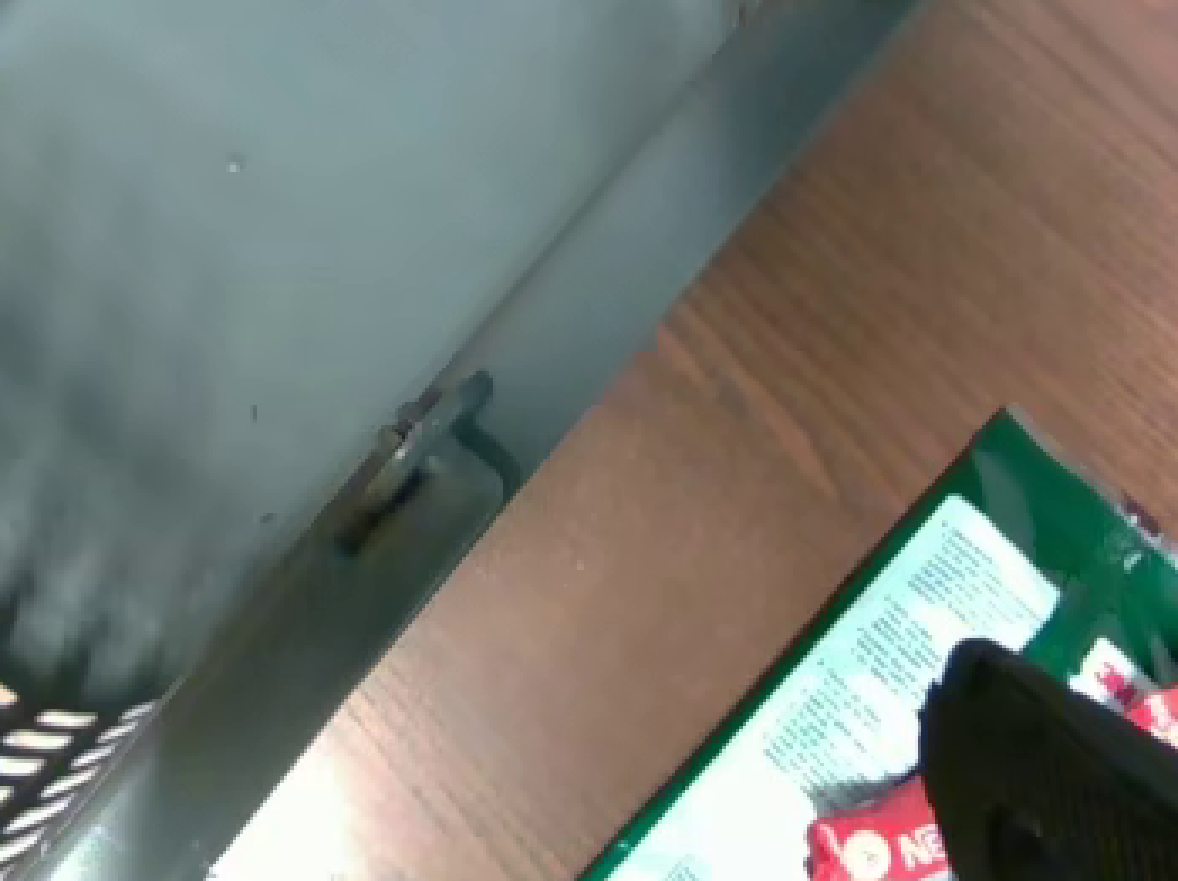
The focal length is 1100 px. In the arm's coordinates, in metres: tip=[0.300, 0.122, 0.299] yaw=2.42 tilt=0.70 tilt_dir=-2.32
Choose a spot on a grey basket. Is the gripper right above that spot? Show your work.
Grey basket: pixel (92, 383)
Going straight down, the gripper lands at: (421, 610)
Gap right in the picture: about -0.121 m
Gap up in the picture: about 0.079 m
Picture right, in the arm's axes = (cos(yaw), sin(yaw)) = (cos(2.42), sin(2.42)) = (-0.751, 0.661)
Picture up, in the arm's axes = (-sin(yaw), cos(yaw)) = (-0.661, -0.751)
Move = gap right * picture right + gap up * picture up = -0.121 * (-0.751, 0.661) + 0.079 * (-0.661, -0.751) = (0.039, -0.139) m
Target = tip + move = (0.300, 0.122) + (0.039, -0.139) = (0.339, -0.017) m
Length of the move = sqrt(0.039^2 + (-0.139)^2) = 0.144 m
Lined up (within 0.02 m)? 0.144 >= 0.02, so no
